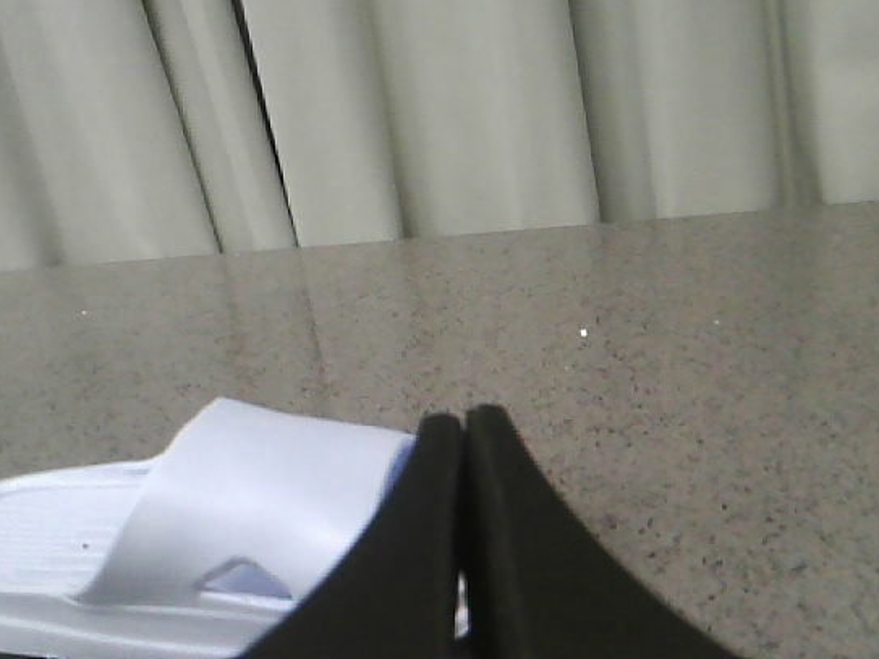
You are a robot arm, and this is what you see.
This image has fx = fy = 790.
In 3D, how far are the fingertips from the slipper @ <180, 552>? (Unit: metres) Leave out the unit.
0.175

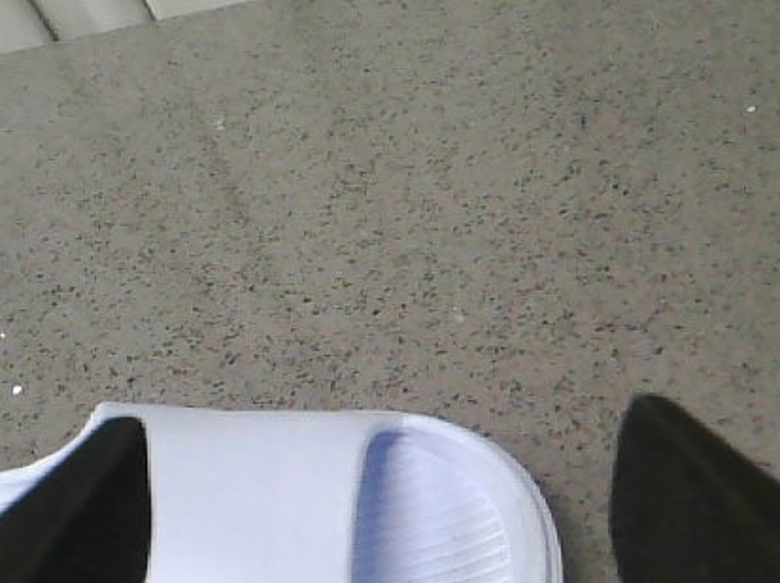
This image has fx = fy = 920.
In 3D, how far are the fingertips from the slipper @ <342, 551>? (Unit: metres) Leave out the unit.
0.124

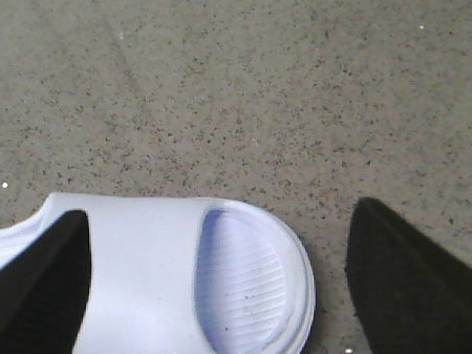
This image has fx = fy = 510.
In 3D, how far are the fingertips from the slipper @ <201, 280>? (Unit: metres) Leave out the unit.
0.127

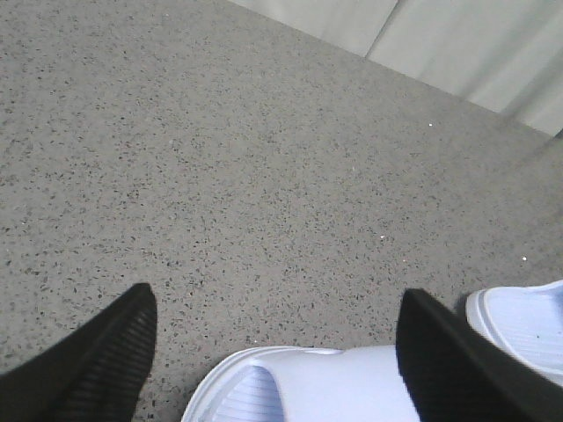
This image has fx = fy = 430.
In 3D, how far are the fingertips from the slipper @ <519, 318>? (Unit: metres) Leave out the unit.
0.339

